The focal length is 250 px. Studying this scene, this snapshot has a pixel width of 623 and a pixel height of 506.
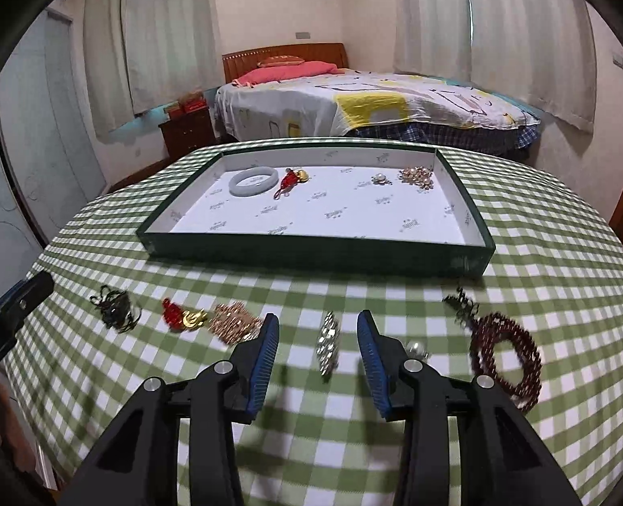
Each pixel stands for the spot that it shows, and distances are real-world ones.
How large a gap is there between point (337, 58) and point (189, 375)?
3043mm

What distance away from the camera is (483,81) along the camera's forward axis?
103.4 centimetres

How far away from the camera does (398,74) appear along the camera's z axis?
1.641m

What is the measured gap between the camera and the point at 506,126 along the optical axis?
0.760 meters

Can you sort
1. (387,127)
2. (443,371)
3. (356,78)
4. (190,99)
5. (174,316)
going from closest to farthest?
(443,371) < (174,316) < (387,127) < (356,78) < (190,99)

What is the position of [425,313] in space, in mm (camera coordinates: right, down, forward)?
(78, 41, 154)

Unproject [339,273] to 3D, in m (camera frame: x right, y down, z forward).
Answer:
(0.021, 0.016, 0.190)

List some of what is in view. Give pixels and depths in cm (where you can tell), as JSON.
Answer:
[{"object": "green tray", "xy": [315, 256], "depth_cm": 18.3}, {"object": "pale bangle", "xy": [254, 180]}, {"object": "silver brooch", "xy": [327, 347], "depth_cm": 14.3}, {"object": "desk", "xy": [537, 270]}]

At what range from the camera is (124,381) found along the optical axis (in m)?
0.129

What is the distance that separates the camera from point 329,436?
0.105 meters

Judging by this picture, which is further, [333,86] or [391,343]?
[333,86]

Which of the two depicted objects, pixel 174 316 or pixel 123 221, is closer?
pixel 174 316

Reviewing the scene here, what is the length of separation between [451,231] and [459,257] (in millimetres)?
66

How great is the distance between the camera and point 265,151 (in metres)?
0.343

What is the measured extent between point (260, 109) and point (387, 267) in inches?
38.62

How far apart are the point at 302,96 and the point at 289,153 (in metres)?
0.384

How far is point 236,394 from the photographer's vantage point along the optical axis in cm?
6.4

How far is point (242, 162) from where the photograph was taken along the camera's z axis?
14.13 inches
